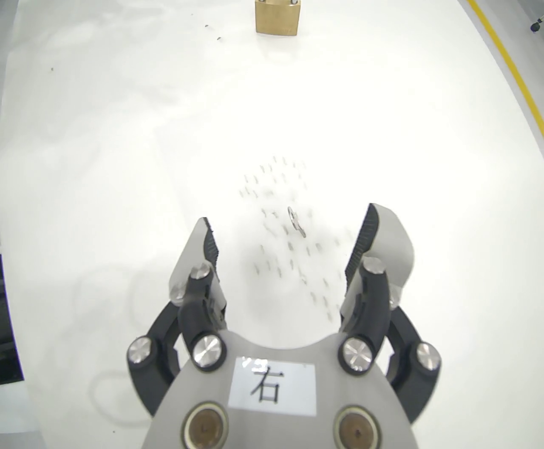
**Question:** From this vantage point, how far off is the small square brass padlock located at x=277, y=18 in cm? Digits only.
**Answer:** 19.3

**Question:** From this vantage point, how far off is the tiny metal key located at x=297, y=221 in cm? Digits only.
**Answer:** 17.7

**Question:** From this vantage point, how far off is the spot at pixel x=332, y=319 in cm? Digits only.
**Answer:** 16.6

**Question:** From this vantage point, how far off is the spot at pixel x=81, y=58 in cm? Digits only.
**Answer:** 20.4

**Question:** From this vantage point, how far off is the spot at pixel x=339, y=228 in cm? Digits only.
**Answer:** 17.7

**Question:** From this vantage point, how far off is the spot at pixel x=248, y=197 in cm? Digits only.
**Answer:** 18.0

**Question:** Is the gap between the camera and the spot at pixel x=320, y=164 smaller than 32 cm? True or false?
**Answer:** True

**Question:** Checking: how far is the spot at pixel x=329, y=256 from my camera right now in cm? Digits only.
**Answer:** 17.3

